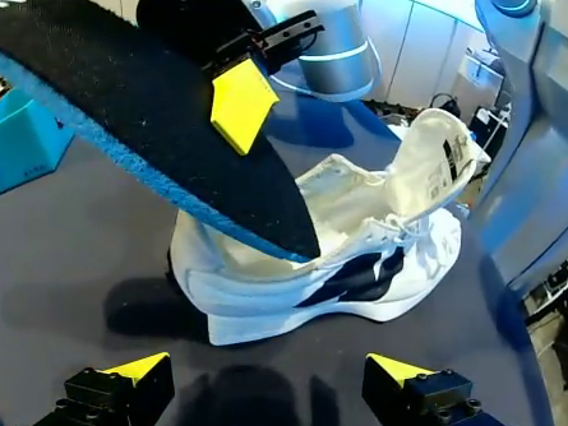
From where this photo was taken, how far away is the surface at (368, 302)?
The camera is 215 mm from the surface at (368, 302).

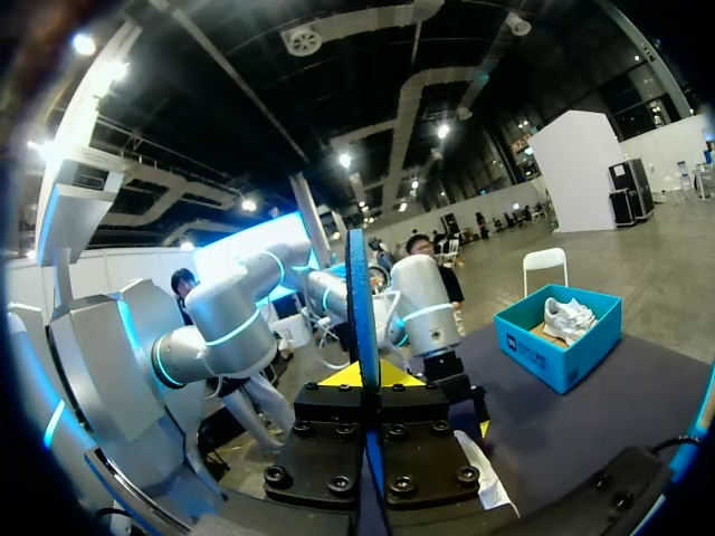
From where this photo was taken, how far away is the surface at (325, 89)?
The camera is 3694 mm from the surface at (325, 89).

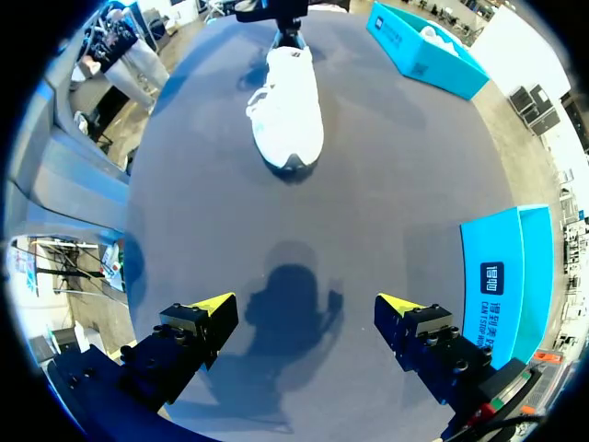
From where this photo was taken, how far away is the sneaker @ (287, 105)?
The camera is 219 mm from the sneaker @ (287, 105).

